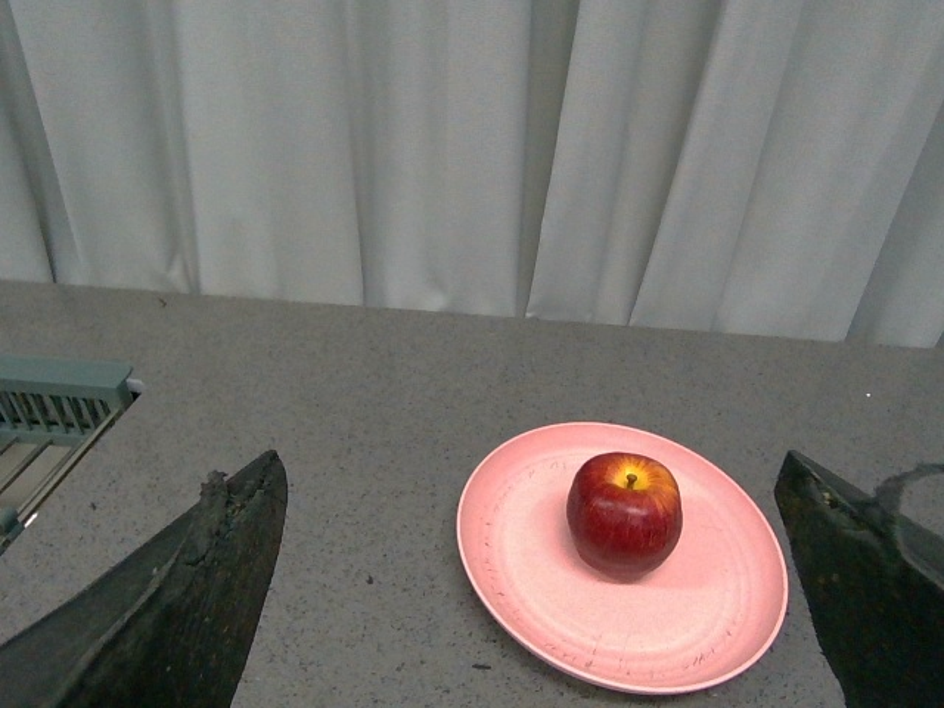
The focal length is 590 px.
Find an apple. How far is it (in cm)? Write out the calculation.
Position in the image: (624, 512)
Endpoints: (624, 453), (624, 575)
Size in pixels = 575 - 453 = 122 px
Actual size ≈ 8.1 cm
Depth = focal length * actual size / size in pixels = 590 * 8.1 / 122 = 39.2 cm
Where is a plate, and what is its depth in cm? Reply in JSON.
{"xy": [518, 546], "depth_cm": 42.5}
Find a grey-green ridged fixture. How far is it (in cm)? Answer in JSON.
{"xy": [52, 406], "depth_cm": 59.3}
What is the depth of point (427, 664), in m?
0.36
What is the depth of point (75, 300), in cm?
71.9
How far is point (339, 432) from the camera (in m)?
0.53
